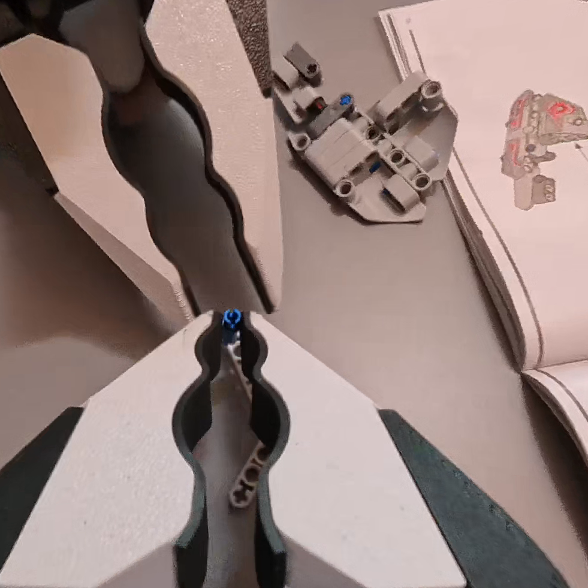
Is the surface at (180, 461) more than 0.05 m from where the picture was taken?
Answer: Yes.
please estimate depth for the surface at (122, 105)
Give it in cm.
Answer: 19.2 cm.
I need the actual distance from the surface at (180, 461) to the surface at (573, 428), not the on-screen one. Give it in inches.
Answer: 5.1 in.
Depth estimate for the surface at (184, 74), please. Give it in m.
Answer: 0.148 m.
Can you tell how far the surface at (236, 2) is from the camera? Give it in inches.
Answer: 5.9 in.
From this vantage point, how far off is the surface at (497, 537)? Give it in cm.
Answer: 7.1 cm.
